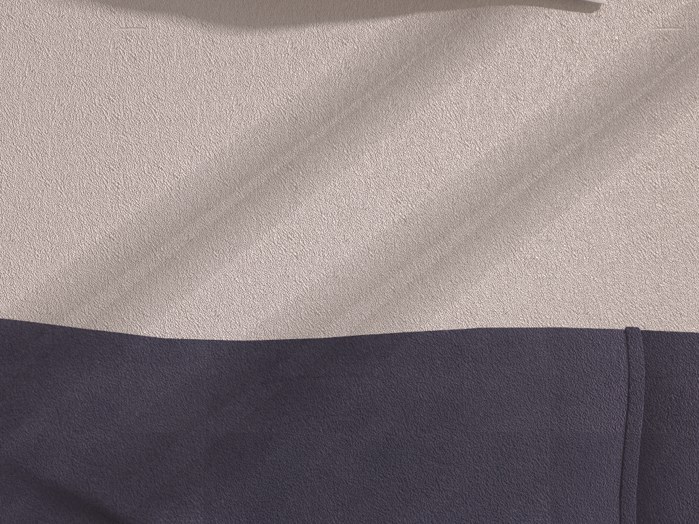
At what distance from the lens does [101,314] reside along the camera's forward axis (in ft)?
2.96

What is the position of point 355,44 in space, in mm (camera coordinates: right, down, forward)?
(9, -325, 901)

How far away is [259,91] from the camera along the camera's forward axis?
2.96 ft

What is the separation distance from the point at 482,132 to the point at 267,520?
25.5 inches

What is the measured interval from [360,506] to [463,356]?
26cm

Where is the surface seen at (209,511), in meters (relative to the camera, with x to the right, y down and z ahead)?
(-0.20, 0.36, 0.87)

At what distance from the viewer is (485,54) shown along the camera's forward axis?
902 mm

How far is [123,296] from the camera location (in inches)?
35.5

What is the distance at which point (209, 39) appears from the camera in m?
0.90

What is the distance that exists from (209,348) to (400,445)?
314mm

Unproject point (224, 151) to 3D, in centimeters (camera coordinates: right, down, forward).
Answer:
(-19, -17, 90)

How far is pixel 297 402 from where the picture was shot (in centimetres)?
88

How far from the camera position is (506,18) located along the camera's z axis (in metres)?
0.90

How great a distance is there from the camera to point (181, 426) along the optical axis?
0.88 metres

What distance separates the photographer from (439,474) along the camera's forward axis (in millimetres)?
875

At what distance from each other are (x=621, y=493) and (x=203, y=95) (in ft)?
2.78

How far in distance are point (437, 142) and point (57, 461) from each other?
0.72m

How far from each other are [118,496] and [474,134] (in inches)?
29.0
